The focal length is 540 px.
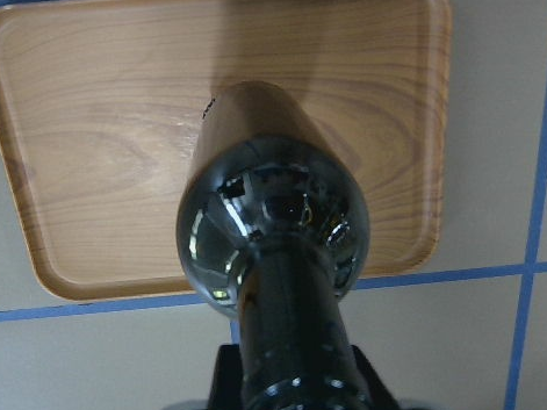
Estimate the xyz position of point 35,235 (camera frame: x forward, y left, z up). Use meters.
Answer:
(0.406, 0.183, -0.023)

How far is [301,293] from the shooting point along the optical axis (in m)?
0.150

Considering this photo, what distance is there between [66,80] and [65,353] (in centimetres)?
23.8

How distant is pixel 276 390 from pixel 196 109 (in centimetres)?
28.4

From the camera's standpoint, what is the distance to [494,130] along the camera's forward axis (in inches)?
15.82

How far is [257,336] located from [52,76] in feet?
0.950

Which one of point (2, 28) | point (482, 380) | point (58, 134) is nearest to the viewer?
point (2, 28)

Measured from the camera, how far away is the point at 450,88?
1.263ft

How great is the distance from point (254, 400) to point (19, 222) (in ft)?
1.091

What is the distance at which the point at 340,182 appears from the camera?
20.2 centimetres

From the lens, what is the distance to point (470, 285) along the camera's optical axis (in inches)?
18.10

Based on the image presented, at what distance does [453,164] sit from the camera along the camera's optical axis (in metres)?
0.411

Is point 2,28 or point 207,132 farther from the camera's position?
point 2,28

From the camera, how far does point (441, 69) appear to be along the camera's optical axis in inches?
14.79

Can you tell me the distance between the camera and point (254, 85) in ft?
1.123

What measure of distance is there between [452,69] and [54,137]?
0.936 feet

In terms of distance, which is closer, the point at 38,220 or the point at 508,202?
the point at 38,220

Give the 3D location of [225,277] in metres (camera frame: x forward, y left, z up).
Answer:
(0.183, 0.016, -0.024)

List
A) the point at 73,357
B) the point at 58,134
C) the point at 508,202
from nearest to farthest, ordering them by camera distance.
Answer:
1. the point at 58,134
2. the point at 508,202
3. the point at 73,357

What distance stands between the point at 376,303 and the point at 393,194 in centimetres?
10.2

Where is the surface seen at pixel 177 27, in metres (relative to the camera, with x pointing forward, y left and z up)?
(0.351, 0.064, 0.118)

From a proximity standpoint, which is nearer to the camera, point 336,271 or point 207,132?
point 336,271

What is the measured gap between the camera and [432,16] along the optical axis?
14.18 inches
